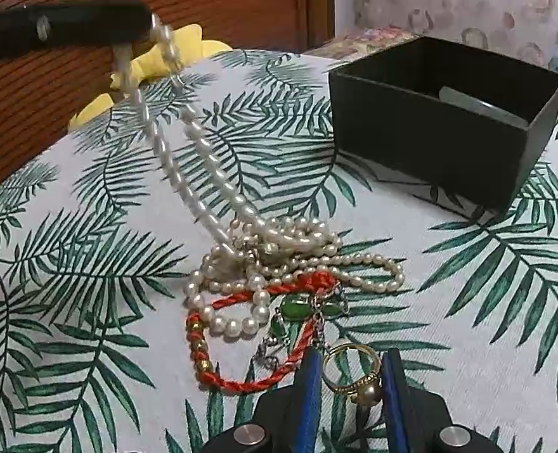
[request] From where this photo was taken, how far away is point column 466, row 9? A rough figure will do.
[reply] Approximately 167 centimeters
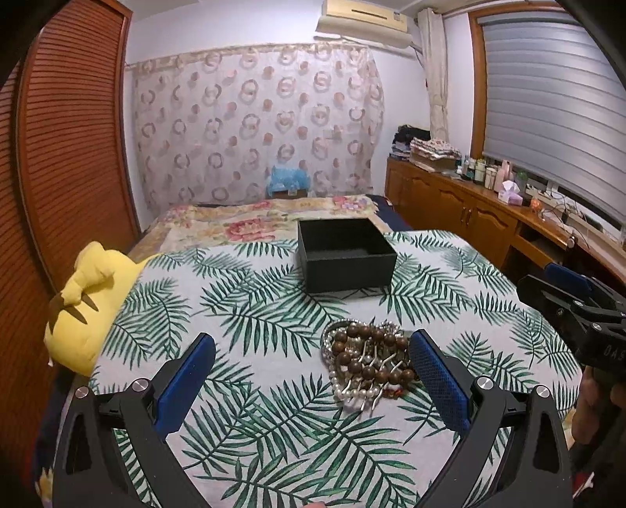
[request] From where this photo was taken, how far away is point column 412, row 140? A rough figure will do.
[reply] Approximately 168 centimeters
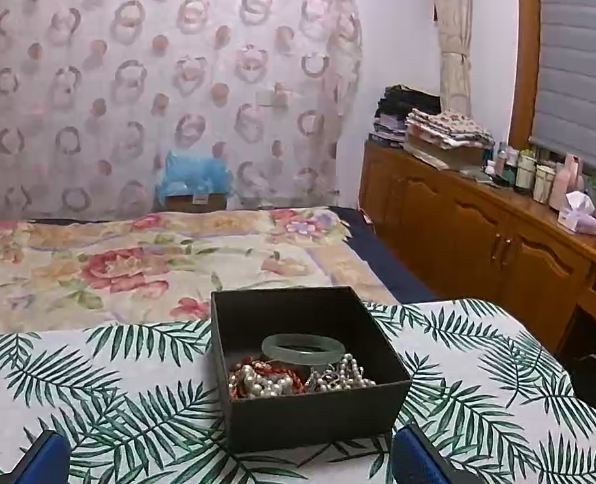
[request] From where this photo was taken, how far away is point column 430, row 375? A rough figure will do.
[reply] Approximately 35 centimeters
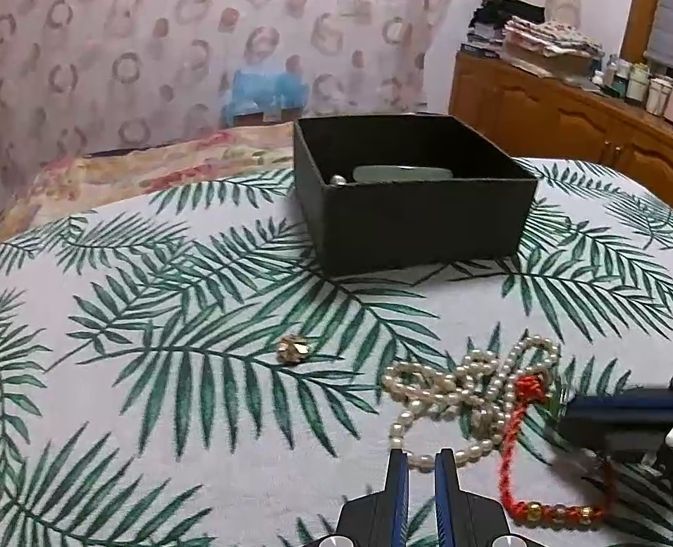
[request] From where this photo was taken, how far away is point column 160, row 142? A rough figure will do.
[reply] Approximately 193 centimeters
